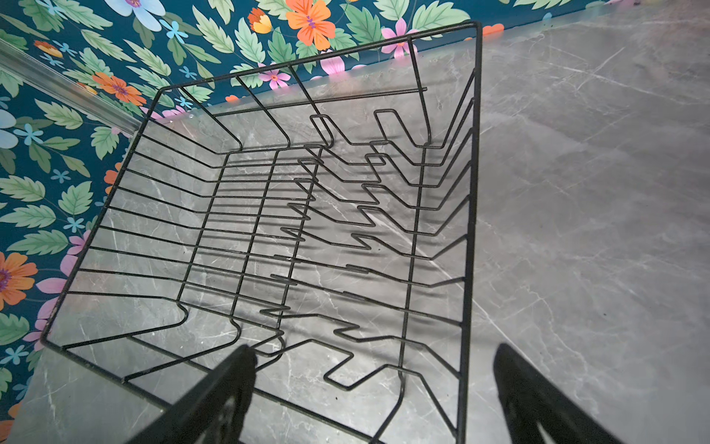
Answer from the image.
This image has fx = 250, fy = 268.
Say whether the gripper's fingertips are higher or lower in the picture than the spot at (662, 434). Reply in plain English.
In the picture, the gripper's fingertips appear higher than the spot at (662, 434).
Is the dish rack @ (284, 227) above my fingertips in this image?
Yes.
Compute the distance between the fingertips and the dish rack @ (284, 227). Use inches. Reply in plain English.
The dish rack sits 11.6 inches from the gripper's fingertips.
